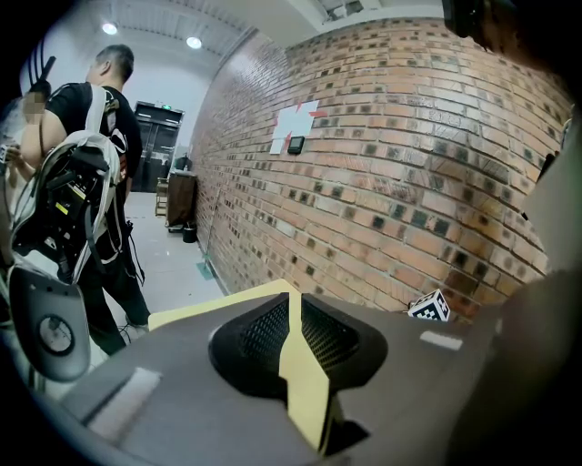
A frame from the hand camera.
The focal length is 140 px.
1. For pixel (230, 250) and pixel (356, 291), which is farther from the camera?
1: pixel (356, 291) 2: pixel (230, 250)
2
2. For pixel (237, 285) and pixel (260, 164), which is farther from the camera?
1: pixel (237, 285) 2: pixel (260, 164)
1
3. For pixel (356, 324) and pixel (228, 207), which is farther from the camera?
1: pixel (228, 207) 2: pixel (356, 324)
1
4. Give the depth of pixel (393, 129) relative to the camera.
1: 35.9 centimetres 2: 20.9 centimetres
1
